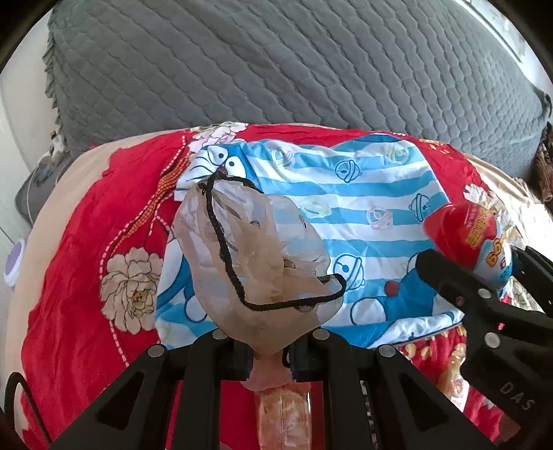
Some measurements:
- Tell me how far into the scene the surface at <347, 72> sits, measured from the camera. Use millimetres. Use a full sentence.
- The range from the camera to the surface at <347, 72> is 342mm.
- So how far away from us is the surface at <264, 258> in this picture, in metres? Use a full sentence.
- Seen from the camera, the surface at <264, 258> lies at a depth of 0.080m.
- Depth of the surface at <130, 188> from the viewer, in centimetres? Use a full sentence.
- Relative to the camera, the surface at <130, 188> sits at a depth of 26.0cm.
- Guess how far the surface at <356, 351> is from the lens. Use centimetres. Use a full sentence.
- Measured from the camera, the surface at <356, 351> is 7.2cm away.
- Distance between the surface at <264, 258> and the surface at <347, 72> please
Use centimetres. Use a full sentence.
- distance from the surface at <264, 258> to the surface at <347, 72> is roughly 47.8cm
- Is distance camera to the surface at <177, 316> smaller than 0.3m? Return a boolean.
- True
